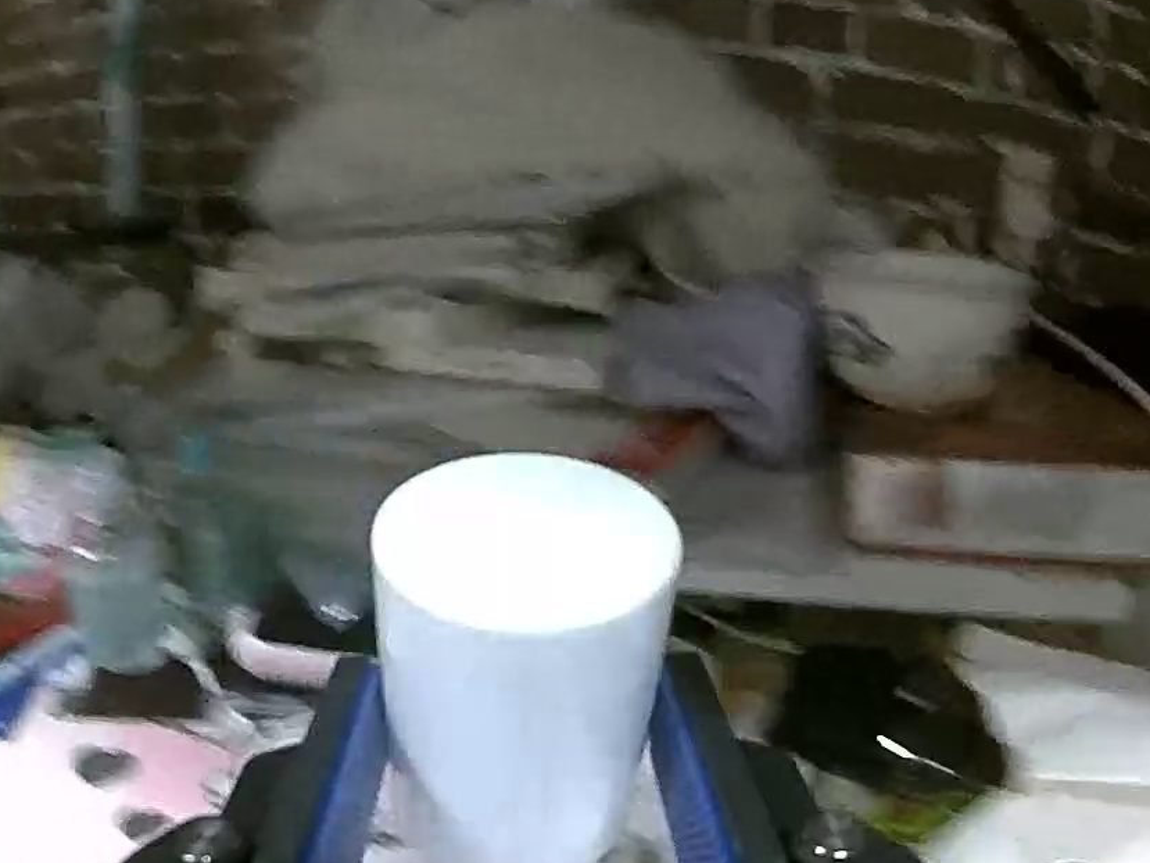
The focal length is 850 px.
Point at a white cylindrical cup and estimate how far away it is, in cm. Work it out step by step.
Location: (522, 576)
Edge pixels: (382, 672), (659, 672)
Size in the image = 659 - 382 = 277 px
Actual size ≈ 3.4 cm
Depth = focal length * actual size / size in the image = 850 * 3.4 / 277 = 10.4 cm
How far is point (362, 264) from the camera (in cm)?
44.2
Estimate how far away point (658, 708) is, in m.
0.112
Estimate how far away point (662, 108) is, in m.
0.480
